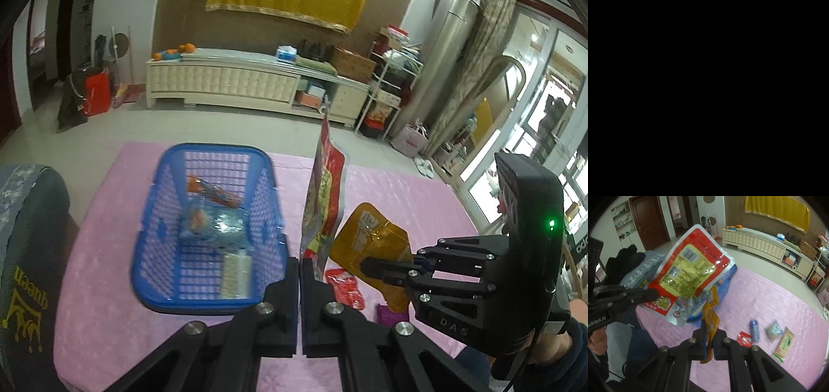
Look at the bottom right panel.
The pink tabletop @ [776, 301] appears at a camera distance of 328 millimeters.
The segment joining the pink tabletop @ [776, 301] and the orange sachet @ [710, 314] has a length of 377 millimeters.
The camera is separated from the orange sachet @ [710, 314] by 96 millimeters.
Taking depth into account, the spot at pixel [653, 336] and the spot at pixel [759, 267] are 1391 millimeters apart.
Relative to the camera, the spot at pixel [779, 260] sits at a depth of 1043 millimeters.
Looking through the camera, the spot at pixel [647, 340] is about 264 millimeters away.
